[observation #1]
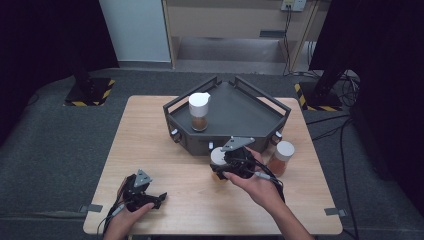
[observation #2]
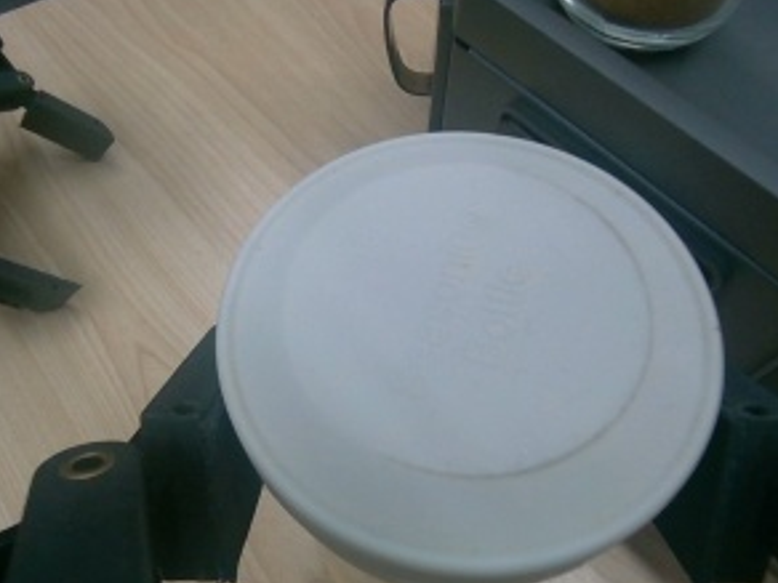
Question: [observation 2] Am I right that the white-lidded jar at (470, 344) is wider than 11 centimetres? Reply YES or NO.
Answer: NO

